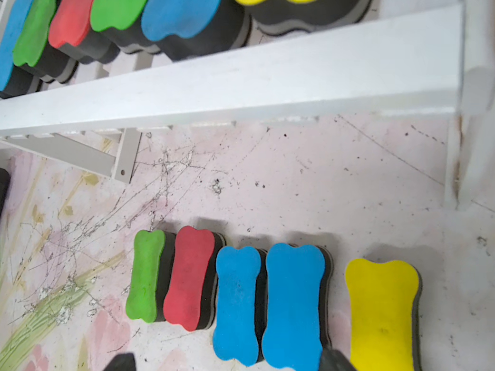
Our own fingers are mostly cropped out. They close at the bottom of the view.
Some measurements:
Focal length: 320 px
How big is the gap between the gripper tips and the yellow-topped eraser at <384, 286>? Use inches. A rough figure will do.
5 inches.
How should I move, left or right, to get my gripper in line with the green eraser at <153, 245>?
Left.
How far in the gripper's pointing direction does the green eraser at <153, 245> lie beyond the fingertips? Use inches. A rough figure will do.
6 inches.
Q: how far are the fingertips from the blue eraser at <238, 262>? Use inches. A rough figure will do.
5 inches.
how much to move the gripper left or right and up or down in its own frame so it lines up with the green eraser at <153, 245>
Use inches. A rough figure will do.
2 inches to the left and 3 inches down.
